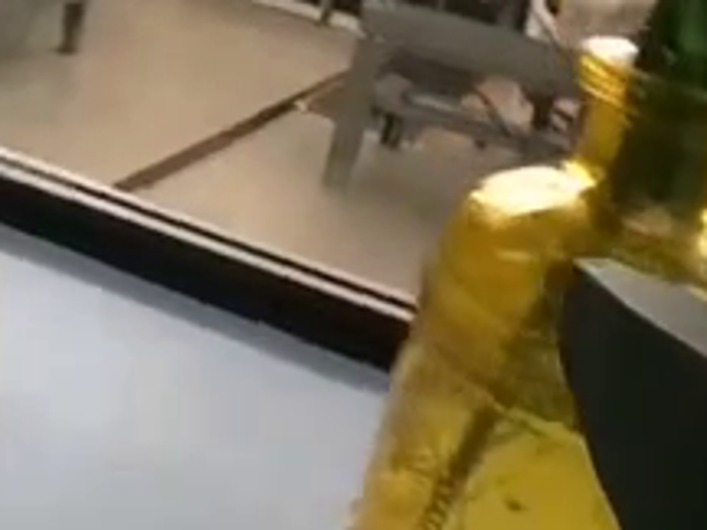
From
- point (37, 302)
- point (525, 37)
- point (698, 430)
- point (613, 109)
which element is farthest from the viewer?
point (525, 37)

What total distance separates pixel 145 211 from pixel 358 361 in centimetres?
8.4

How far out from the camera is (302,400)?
0.995 feet

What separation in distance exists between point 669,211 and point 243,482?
0.428 ft

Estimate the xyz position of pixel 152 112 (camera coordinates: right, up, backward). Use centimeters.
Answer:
(-59.7, 44.9, -308.9)

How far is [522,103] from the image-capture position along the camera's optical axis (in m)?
3.154

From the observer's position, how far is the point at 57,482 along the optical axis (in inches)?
9.54

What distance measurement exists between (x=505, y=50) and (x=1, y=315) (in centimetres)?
270.5

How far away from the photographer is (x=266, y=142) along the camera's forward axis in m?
3.111

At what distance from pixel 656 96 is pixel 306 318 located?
0.580ft

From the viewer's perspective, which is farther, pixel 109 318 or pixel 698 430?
pixel 109 318

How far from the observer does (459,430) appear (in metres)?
0.185

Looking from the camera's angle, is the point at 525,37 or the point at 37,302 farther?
the point at 525,37

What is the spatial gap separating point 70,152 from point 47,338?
244.7 centimetres

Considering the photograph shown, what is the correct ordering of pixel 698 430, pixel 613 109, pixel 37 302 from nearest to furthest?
pixel 698 430
pixel 613 109
pixel 37 302

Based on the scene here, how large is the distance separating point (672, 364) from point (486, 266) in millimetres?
85

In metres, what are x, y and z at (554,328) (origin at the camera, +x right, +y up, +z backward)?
(0.030, -0.009, -0.174)

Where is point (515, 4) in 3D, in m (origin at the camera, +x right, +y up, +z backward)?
(0.449, 0.735, -3.027)

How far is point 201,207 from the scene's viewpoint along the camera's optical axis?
8.402 feet

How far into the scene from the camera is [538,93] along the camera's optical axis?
9.679 ft

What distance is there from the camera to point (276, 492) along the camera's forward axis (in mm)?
264

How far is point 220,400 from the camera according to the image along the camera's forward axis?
0.956 feet
